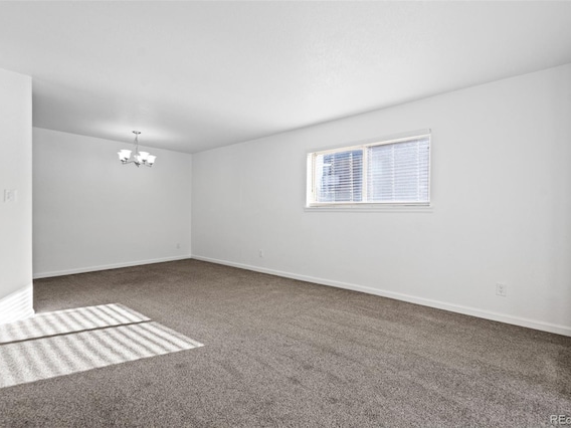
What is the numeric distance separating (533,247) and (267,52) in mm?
3005

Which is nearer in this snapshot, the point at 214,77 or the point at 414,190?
the point at 214,77

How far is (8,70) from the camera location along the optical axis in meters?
3.05

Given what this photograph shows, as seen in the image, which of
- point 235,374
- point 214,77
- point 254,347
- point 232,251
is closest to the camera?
point 235,374

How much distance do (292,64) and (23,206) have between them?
302 cm

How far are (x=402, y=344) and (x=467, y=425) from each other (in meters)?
0.98

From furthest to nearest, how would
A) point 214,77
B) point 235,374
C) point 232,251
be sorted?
point 232,251 > point 214,77 > point 235,374

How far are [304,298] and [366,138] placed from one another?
7.43ft

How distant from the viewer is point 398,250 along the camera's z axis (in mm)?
3779

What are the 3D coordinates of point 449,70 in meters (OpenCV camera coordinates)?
(1.55, -1.35, 2.86)

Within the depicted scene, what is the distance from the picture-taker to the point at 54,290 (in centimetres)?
428

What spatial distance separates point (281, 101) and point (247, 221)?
2.65 metres

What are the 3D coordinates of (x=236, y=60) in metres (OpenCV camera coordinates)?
(-0.43, -1.37, 2.77)

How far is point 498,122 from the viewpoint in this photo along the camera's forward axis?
9.94 feet

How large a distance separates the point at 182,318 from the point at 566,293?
3.59m

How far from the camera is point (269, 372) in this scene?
2094 millimetres

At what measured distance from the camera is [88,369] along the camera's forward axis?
7.08ft

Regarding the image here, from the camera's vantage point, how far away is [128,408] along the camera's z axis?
1.73 meters

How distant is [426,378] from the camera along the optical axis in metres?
2.01

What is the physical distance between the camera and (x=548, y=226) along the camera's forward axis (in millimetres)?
2759

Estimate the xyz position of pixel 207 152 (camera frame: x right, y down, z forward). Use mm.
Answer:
(-1680, -1342, 6732)

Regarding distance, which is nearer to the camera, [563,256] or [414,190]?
[563,256]

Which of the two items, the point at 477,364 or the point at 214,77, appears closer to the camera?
the point at 477,364
